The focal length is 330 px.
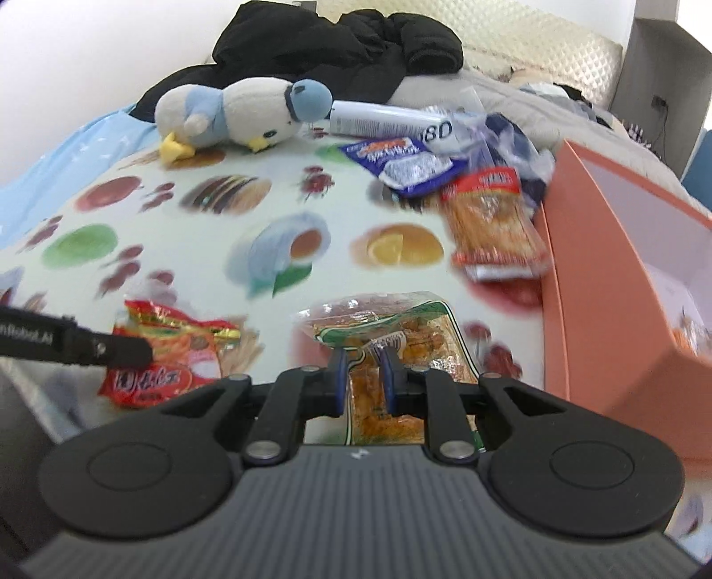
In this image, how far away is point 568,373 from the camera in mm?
178

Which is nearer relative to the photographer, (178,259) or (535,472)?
(535,472)

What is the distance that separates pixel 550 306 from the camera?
0.250 metres

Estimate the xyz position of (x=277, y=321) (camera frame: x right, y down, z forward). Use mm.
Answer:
(-61, 32, 230)

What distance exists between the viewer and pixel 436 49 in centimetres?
58.2

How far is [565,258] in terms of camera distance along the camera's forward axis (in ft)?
0.814

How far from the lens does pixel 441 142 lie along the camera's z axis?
436mm

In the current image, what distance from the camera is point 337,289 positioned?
261 mm

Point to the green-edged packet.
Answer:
(392, 339)

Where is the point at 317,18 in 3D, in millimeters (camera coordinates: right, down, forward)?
(-97, -555, 543)

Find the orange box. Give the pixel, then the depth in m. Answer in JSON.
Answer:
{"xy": [623, 250], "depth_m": 0.150}

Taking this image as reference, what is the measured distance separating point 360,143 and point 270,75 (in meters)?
0.273

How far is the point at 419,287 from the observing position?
0.902ft

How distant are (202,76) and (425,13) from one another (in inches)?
56.44

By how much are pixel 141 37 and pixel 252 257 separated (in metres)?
1.440

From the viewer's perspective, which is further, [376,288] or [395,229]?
[395,229]

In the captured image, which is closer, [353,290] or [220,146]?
[353,290]

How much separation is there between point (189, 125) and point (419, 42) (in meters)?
0.525

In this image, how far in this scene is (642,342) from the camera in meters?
0.110
